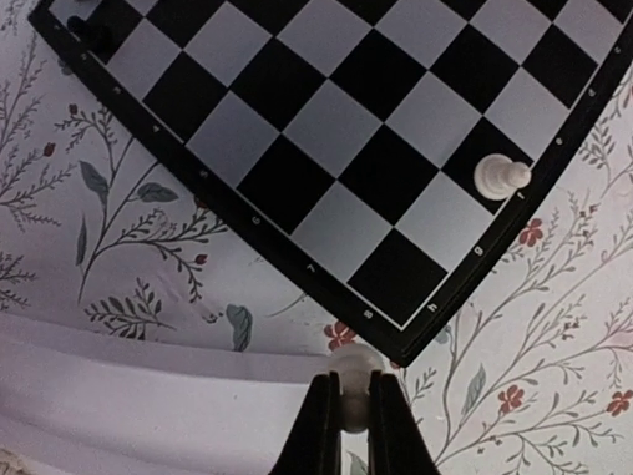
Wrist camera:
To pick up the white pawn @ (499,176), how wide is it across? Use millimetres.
20mm wide.
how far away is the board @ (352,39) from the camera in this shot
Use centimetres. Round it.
It's roughly 18cm from the lens.
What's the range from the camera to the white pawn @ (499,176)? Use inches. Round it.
It's about 7in away.
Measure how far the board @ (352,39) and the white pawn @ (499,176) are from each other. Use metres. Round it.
Around 0.09m.
